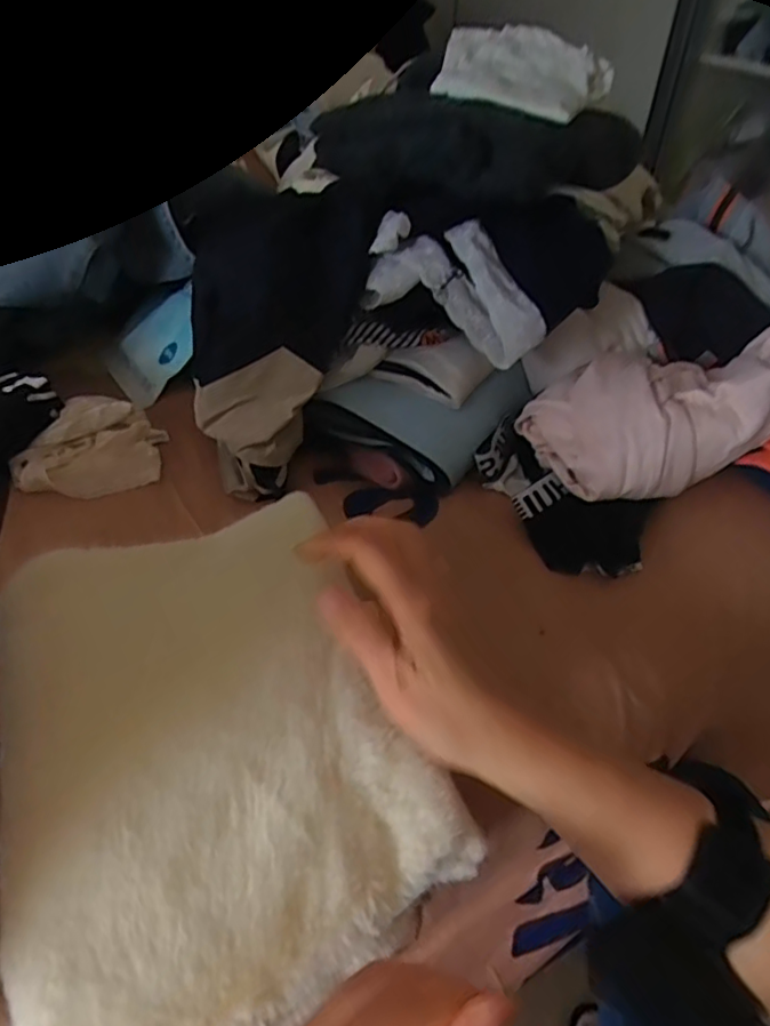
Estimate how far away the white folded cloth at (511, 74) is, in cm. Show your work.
Edges: (444, 51), (610, 89)
Real span ≈ 16.5 cm
Span in pixels = √((610 - 444)² + (89 - 51)²) = 170 px
Focal length ≈ 680 px
Depth = focal length × real span / span in pixels = 680 × 16.5 / 170 = 66.0 cm
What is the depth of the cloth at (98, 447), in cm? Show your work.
Edges: (10, 463), (161, 463)
Real span ≈ 13.5 cm
Span in pixels = 161 - 10 = 151 px
Depth = focal length × real span / span in pixels = 680 × 13.5 / 151 = 60.8 cm
